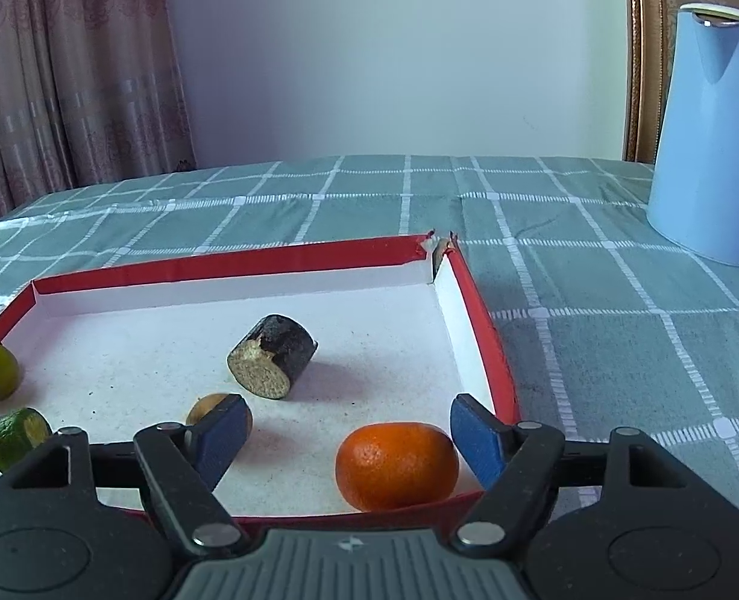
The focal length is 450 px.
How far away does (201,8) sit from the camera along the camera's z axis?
1029 mm

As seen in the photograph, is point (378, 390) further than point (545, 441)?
Yes

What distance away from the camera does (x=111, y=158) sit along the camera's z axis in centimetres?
101.2

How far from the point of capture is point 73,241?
437mm

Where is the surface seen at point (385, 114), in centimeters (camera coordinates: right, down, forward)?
(4.3, -46.2, 106.0)

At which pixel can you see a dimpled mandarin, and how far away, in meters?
(397, 466), 0.146 meters

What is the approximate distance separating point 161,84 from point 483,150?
3.176 ft

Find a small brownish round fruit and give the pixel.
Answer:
(200, 411)

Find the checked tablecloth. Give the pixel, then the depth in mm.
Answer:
(626, 352), 234 mm

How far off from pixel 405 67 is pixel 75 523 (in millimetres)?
1106

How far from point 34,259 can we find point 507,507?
0.532m

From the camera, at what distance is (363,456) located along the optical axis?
0.151 m

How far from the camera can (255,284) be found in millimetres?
299

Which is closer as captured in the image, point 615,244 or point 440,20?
point 615,244

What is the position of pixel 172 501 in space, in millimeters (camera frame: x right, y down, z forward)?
(-31, 32, 62)

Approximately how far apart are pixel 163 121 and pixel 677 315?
1398mm

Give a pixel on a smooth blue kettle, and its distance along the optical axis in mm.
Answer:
[720, 135], 283 mm

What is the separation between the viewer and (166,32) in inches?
42.63

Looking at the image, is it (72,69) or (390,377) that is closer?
(390,377)

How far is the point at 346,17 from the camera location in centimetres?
94.8

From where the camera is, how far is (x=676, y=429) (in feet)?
0.597
